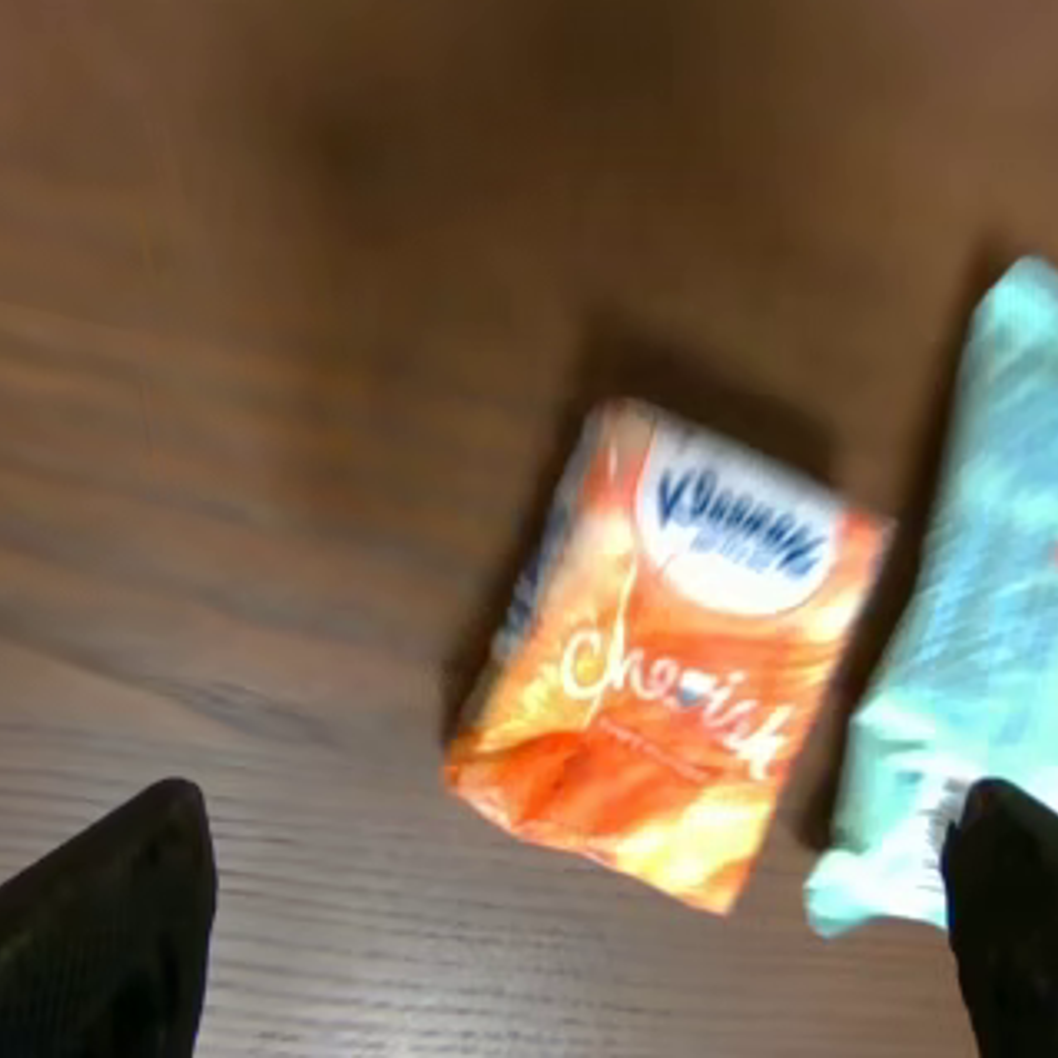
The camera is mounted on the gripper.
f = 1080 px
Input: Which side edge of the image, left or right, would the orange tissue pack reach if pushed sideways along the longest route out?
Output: left
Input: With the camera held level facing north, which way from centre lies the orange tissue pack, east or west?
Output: east
